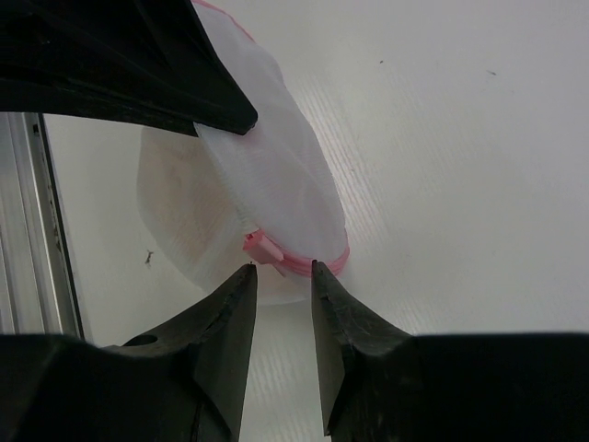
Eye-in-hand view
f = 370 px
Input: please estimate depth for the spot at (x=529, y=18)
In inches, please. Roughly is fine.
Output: 12 inches.
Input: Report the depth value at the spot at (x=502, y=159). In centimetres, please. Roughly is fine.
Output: 30 centimetres.
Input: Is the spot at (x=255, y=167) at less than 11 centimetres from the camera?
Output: Nope.
